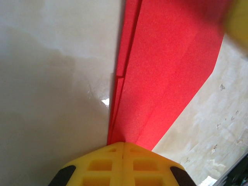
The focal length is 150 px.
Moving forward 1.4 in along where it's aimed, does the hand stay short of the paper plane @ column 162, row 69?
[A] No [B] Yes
[A] No
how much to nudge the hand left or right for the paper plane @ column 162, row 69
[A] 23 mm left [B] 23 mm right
[B] 23 mm right
